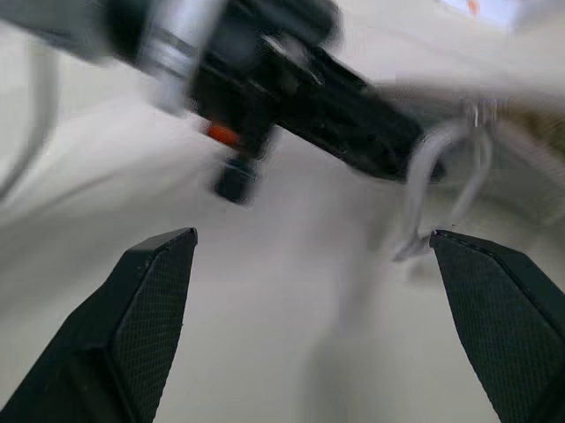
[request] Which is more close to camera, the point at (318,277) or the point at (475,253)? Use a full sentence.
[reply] Checking the point at (318,277) against the point at (475,253), the one with less depth is the point at (475,253).
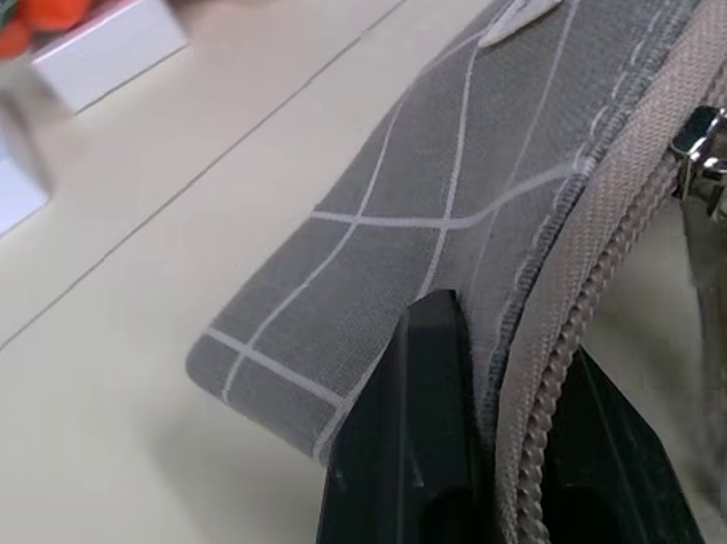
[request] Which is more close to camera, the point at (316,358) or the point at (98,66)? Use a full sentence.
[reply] Checking the point at (316,358) against the point at (98,66), the one with less depth is the point at (316,358).
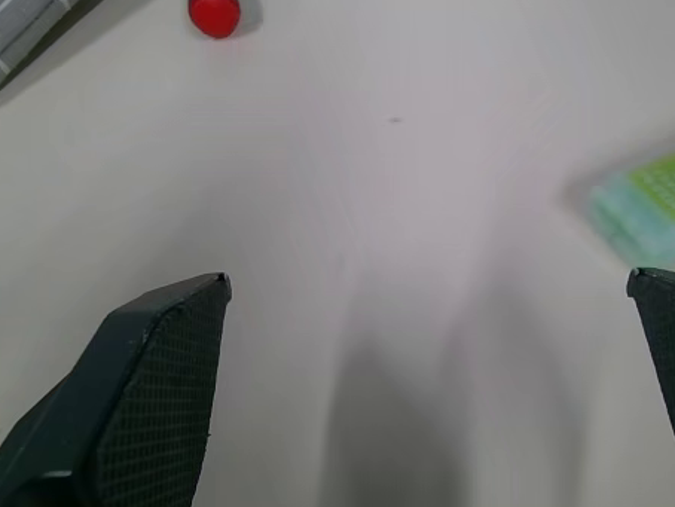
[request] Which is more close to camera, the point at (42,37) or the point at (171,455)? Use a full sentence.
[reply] Checking the point at (42,37) against the point at (171,455), the one with less depth is the point at (171,455).
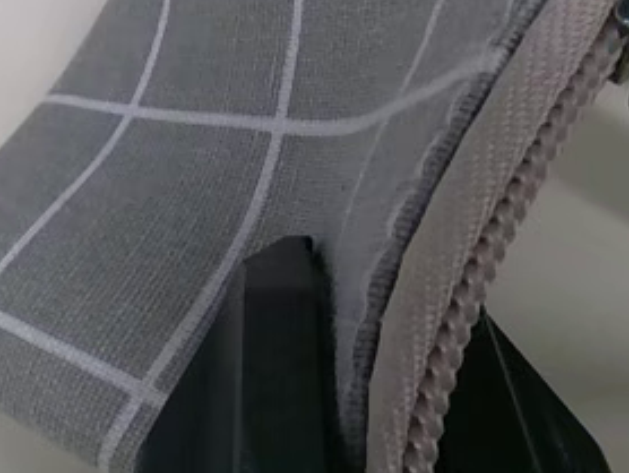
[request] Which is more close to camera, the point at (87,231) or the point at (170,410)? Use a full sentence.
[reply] Checking the point at (87,231) against the point at (170,410), the one with less depth is the point at (170,410).
